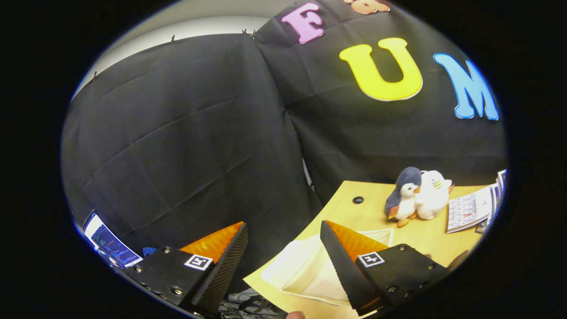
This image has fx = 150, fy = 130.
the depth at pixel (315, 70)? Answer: Depth: 657 millimeters.
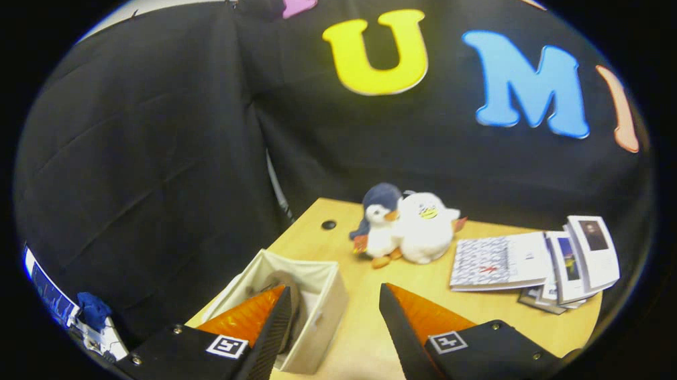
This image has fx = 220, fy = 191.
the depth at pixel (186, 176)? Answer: Depth: 744 millimeters.
